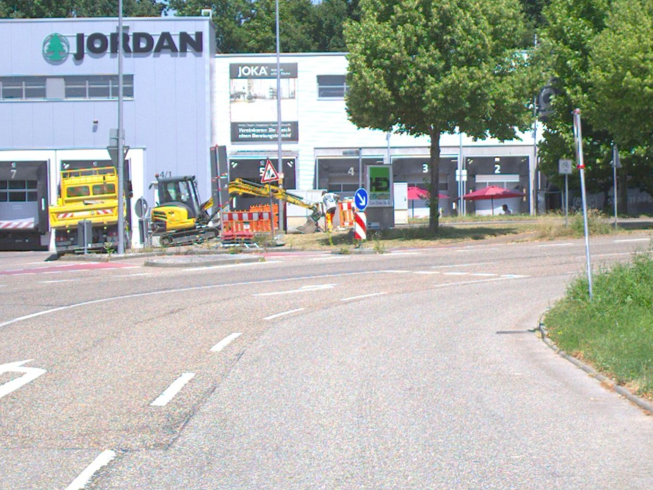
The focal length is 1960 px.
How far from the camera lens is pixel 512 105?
64344 millimetres

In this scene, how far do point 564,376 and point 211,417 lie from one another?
4768 mm

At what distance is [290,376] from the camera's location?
18036 mm

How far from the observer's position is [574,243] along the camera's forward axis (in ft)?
184

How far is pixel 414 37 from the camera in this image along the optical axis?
6150cm

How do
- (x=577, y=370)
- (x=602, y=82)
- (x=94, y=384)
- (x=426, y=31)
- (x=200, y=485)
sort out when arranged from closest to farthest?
(x=200, y=485) → (x=94, y=384) → (x=577, y=370) → (x=426, y=31) → (x=602, y=82)

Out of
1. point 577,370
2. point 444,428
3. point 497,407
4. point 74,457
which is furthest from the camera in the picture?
point 577,370

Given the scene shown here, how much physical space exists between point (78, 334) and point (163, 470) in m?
12.3

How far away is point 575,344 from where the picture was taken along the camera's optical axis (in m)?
20.7

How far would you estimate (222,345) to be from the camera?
2188cm

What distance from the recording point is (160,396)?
52.4 feet

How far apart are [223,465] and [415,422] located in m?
2.75

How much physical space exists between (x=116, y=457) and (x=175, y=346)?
9.53 meters

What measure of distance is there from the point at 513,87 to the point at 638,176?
15424mm

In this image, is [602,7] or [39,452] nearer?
[39,452]

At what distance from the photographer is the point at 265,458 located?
39.6 ft

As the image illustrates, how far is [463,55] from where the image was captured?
62.8 meters

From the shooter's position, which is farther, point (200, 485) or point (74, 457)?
point (74, 457)

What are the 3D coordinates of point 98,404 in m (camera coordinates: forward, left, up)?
(15.29, 1.77, -1.23)

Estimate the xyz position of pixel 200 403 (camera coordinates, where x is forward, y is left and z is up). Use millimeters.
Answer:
(15585, 995, -1243)

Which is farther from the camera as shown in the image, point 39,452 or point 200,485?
point 39,452

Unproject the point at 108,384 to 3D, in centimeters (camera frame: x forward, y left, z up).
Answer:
(1711, 190, -121)

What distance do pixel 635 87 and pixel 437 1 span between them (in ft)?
22.8
